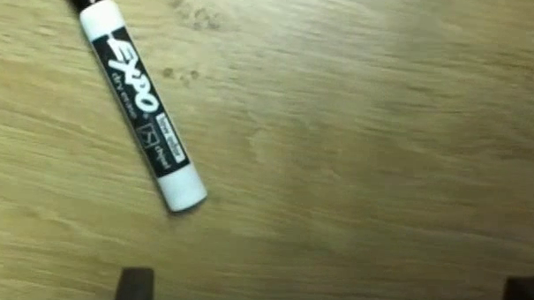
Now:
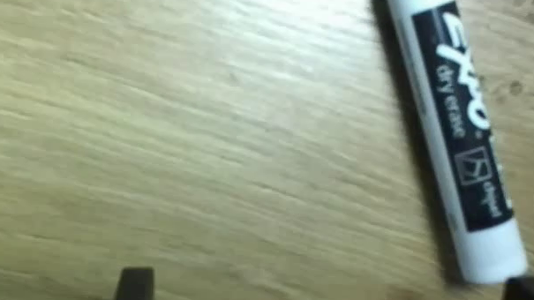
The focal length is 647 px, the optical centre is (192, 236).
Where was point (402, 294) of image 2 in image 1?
[144, 219]
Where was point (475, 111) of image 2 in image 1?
[141, 101]
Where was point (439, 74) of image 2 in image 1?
[114, 78]
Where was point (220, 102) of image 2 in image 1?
[2, 101]
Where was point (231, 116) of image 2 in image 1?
[11, 109]
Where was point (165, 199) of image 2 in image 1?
out of view
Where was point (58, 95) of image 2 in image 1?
out of view
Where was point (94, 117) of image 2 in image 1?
out of view
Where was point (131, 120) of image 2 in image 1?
out of view
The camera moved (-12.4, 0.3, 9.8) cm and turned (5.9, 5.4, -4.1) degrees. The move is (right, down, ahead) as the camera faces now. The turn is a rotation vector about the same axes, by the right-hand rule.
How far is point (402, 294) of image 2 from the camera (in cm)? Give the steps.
Same point in image 1: (144, 219)
Lens distortion: small
Corrected for the turn = (144, 219) rotated by (-5.9, -5.4, 4.1) degrees = (81, 280)
Disparity in x = 81 − 402 = -321 px
Pixels from centre = 81 − 192 = -111 px
Depth = (focal length × move right − pixels from centre × move ahead) ÷ disparity = (647 × (-12.4) − (-111) × 9.8) ÷ (-321) = (-8022.8 − (-1087.8)) ÷ (-321) = -6935 ÷ (-321) = 21.6 cm
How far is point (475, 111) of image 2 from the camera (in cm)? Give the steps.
Same point in image 1: (141, 101)
Lens distortion: small
Corrected for the turn = (141, 101) rotated by (-5.9, -5.4, 4.1) degrees = (88, 163)
Disparity in x = 88 − 475 = -387 px
Pixels from centre = 88 − 192 = -104 px
Depth = (focal length × move right − pixels from centre × move ahead) ÷ disparity = (647 × (-12.4) − (-104) × 9.8) ÷ (-387) = (-8022.8 − (-1019.2)) ÷ (-387) = -7003.6 ÷ (-387) = 18.1 cm
